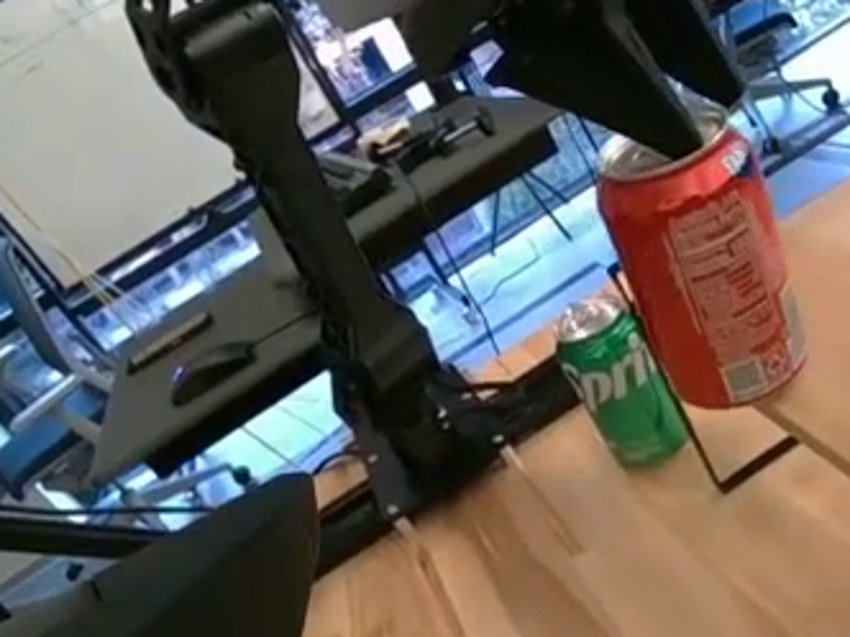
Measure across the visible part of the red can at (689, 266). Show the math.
True size ≈ 6.1 cm
Edge pixels: (631, 288), (778, 235)
Size in the image = √((778 - 631)² + (288 - 235)²) = 156 px
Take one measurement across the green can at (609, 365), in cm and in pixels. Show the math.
True size ≈ 13.2 cm
Edge pixels: (578, 302), (658, 462)
Size in the image = √((658 - 578)² + (462 - 302)²) = 179 px
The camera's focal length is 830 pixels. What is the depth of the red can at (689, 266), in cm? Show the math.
Depth = focal length · true size / size in the image = 830 · 6.1 / 156 = 32.5 cm
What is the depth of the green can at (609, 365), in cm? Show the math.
Depth = focal length · true size / size in the image = 830 · 13.2 / 179 = 61.2 cm
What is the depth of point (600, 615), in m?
0.521
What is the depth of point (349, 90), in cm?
305.4
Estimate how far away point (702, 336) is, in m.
0.337
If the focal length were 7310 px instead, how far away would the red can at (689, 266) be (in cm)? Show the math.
Depth = focal length · true size / size in the image = 7310 · 6.1 / 156 = 285.8 cm
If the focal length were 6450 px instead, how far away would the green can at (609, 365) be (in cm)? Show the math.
Depth = focal length · true size / size in the image = 6450 · 13.2 / 179 = 475.6 cm
